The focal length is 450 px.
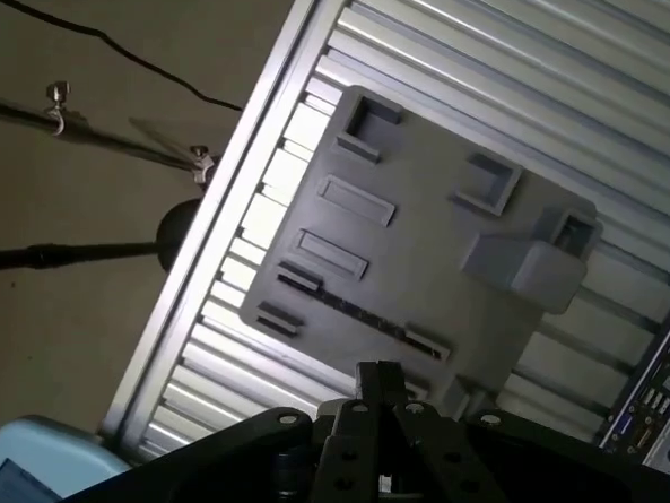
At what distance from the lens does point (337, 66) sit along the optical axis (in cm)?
35.0

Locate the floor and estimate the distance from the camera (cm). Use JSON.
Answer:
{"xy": [77, 335], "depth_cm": 119.8}

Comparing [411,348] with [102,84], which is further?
[102,84]

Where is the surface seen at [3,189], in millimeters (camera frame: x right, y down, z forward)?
(-884, -166, 1199)

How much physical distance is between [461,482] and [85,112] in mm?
1333

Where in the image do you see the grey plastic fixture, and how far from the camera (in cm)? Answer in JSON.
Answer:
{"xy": [433, 268], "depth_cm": 34.8}

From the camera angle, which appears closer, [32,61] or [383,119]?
[383,119]

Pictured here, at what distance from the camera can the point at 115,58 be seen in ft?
3.755

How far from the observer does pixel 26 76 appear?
3.839 ft

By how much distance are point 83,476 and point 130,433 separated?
0.047 m

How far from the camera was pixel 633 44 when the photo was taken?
333 mm

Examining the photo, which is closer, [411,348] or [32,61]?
[411,348]

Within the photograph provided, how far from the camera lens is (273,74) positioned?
1.159 feet

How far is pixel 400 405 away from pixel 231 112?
112.0 centimetres

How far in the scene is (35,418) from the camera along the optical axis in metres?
0.350

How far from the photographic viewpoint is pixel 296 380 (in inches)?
14.49

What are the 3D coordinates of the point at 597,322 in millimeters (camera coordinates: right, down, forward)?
(210, 57, 350)

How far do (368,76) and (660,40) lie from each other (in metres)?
0.220

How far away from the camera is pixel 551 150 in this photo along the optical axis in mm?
343
